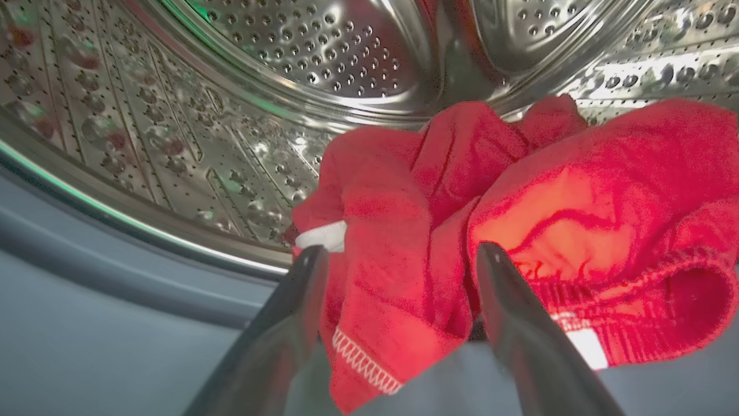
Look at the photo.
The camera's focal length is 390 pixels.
Q: Given the surface at (x=190, y=228) and the surface at (x=578, y=268), return the one farther from the camera.
A: the surface at (x=190, y=228)
Q: Of the two, the surface at (x=172, y=222) and the surface at (x=194, y=339), which is closest to the camera?
A: the surface at (x=194, y=339)
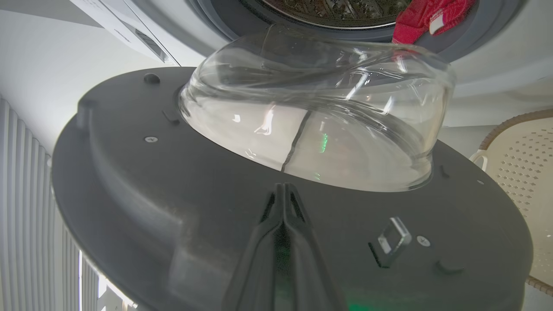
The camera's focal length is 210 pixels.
Q: Given the surface at (x=462, y=109) and the surface at (x=491, y=19), return the one farther from the camera.
A: the surface at (x=462, y=109)
Q: Of the two, the surface at (x=484, y=26) and the surface at (x=200, y=17), which is closest to the camera?
A: the surface at (x=484, y=26)
